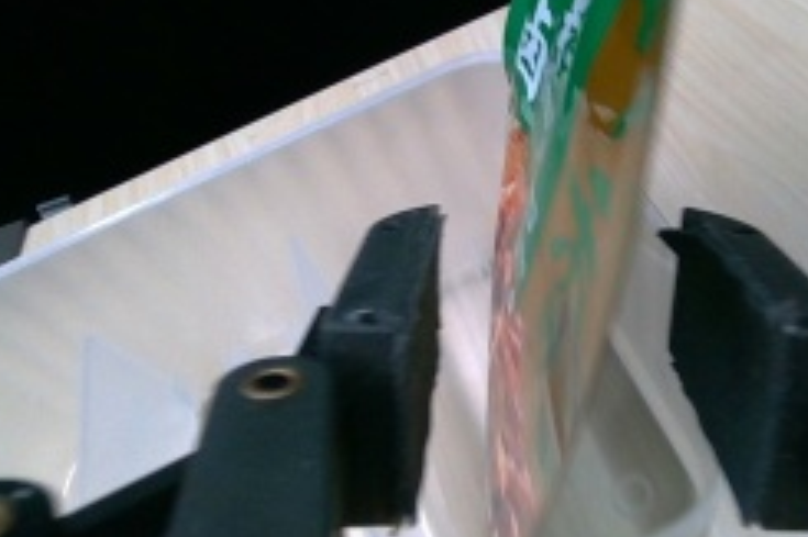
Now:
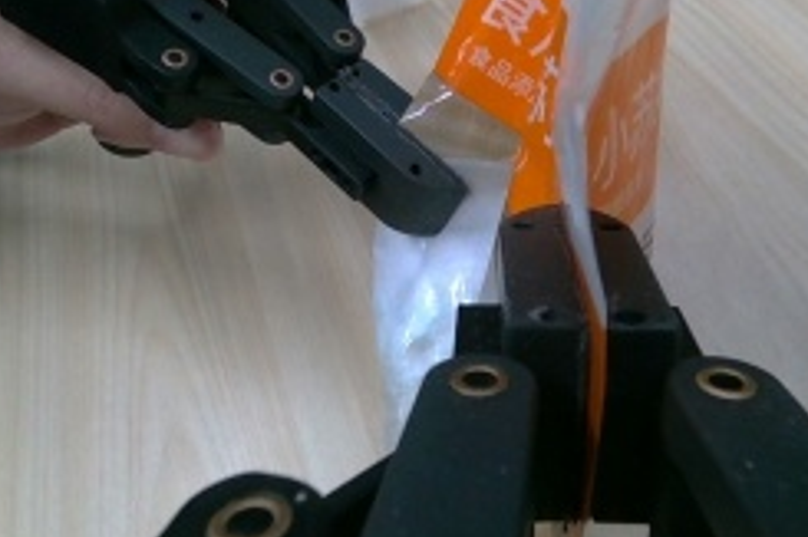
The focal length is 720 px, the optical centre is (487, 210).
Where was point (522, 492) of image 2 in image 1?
on the gripper
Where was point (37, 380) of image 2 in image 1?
out of view
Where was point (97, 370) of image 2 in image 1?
out of view
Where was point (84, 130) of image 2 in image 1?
out of view
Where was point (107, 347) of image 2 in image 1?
out of view
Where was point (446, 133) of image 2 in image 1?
moved
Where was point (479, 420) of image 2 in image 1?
on the gripper
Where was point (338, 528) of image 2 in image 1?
on the gripper
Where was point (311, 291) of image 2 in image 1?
out of view
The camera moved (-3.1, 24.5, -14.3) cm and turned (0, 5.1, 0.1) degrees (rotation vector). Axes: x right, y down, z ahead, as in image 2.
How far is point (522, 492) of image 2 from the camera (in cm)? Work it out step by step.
Same point in image 1: it moves with the camera, so can't triangulate
Depth ≈ 5.6 cm
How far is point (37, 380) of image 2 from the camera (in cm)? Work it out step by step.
Same point in image 1: out of view, so can't triangulate
Depth ≈ 24.4 cm
